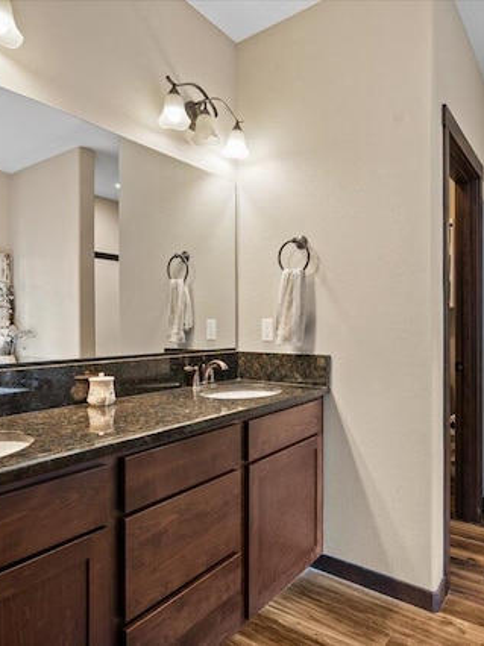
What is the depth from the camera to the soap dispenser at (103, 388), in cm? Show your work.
Opposite edges: (101, 373), (101, 407)
Real span across the line of sight ≈ 12.6 cm
Span in pixels = 407 - 373 = 34 px
Focal length ≈ 450 px
Depth = focal length × real span / span in pixels = 450 × 12.6 / 34 = 166.8 cm
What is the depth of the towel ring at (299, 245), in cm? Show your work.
Opposite edges: (304, 235), (304, 270)
Real span across the line of sight ≈ 17.4 cm
Span in pixels = 270 - 235 = 35 px
Depth = focal length × real span / span in pixels = 450 × 17.4 / 35 = 223.7 cm
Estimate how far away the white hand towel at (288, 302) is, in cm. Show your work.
Opposite edges: (296, 268), (289, 346)
Real span across the line of sight ≈ 37.8 cm
Span in pixels = √((296 - 289)² + (346 - 268)²) = 78 px
Depth = focal length × real span / span in pixels = 450 × 37.8 / 78 = 218.1 cm
